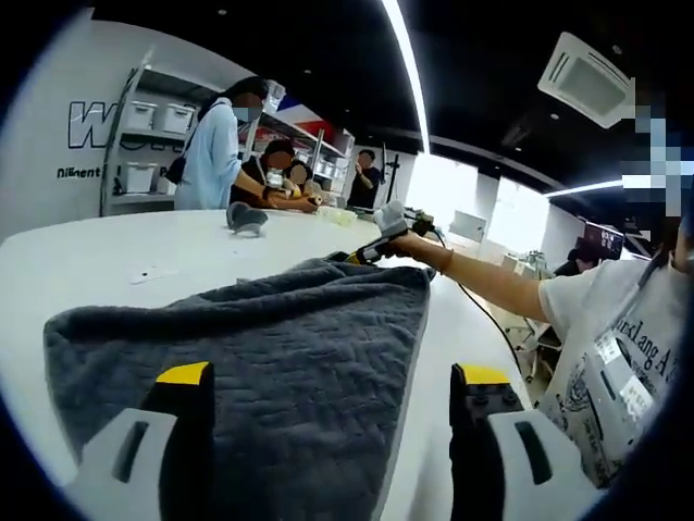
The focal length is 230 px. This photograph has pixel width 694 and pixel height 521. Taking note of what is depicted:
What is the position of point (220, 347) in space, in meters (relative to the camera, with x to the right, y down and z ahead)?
(-0.123, 0.085, 0.187)

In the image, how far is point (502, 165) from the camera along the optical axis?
14.719 ft

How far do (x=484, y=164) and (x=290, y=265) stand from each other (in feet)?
19.963

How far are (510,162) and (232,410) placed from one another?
618.5 cm

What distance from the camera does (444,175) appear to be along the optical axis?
206.17 inches

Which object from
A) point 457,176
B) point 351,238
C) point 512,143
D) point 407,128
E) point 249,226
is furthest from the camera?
point 457,176

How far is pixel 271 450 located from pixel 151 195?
84.16 inches

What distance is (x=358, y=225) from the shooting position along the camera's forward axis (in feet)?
4.887

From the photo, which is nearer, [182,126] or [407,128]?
[182,126]

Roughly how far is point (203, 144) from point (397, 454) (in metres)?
1.290

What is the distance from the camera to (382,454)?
4.81 inches

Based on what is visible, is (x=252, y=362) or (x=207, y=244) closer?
(x=252, y=362)

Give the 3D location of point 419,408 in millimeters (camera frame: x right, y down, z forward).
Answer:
(72, 144, 182)

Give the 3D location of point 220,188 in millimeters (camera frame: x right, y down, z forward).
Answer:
(-655, -375, 1019)

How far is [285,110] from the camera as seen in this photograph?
3338 millimetres

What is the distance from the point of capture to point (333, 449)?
12.0 cm

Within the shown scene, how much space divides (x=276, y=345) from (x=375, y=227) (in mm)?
1453

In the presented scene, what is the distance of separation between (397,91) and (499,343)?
12.710 ft

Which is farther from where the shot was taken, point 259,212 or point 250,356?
point 259,212

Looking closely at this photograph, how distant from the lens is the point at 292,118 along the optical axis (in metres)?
3.573

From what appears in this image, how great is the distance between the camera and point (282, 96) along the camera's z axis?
2.347 metres

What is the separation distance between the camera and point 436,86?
245.6cm

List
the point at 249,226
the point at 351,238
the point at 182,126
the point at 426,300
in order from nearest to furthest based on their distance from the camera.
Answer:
the point at 426,300
the point at 249,226
the point at 351,238
the point at 182,126
